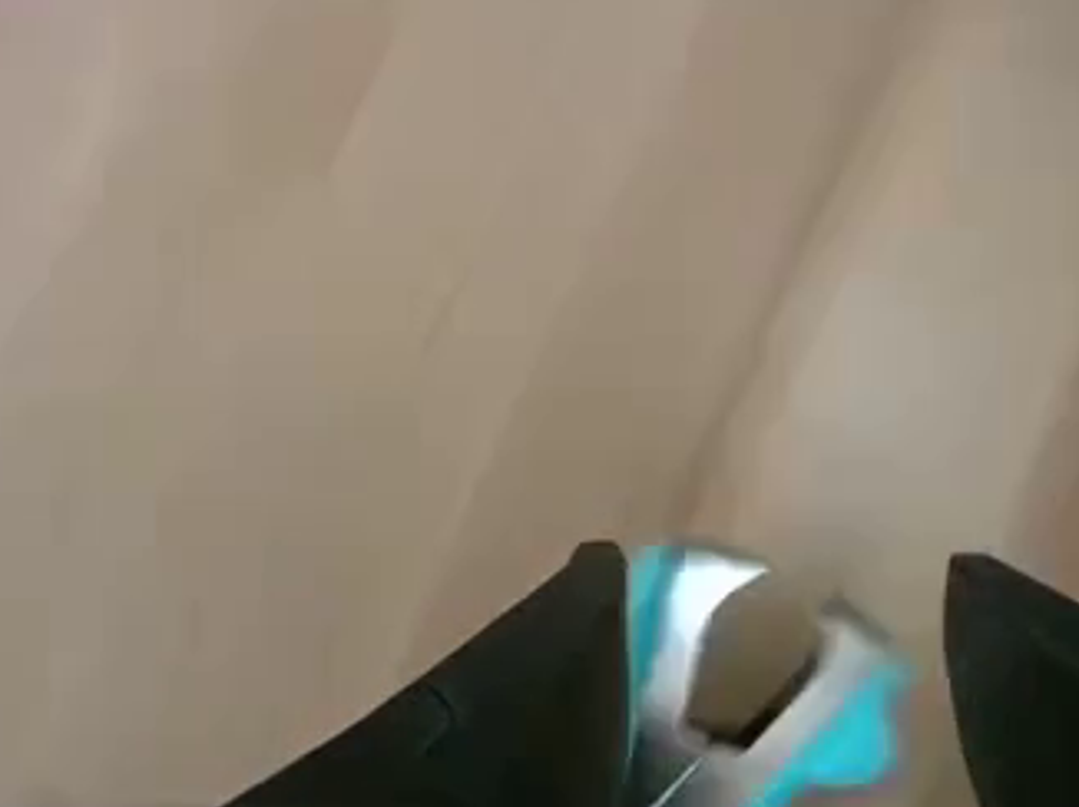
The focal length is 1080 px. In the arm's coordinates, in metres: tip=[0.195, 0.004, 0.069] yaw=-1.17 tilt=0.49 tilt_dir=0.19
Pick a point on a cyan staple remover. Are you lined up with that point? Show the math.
Cyan staple remover: at (772, 772)
Where the gripper would land: (709, 577)
Gap right in the image ≈ 0.010 m
Gap up in the image ≈ -0.030 m
Image right, in the arm's axes = (cos(yaw), sin(yaw)) = (cos(-1.17), sin(-1.17)) = (0.390, -0.921)
Image up, in the arm's axes = (-sin(yaw), cos(yaw)) = (0.921, 0.390)
Move = gap right * image right + gap up * image up = 0.010 * (0.390, -0.921) + (-0.030) * (0.921, 0.390) = (-0.024, -0.021) m
Goal = tip + move = (0.195, 0.004) + (-0.024, -0.021) = (0.171, -0.017) m
Distance to move = sqrt((-0.024)^2 + (-0.021)^2) = 0.032 m
Lined up (within 0.02 m)? 0.032 >= 0.02, so no
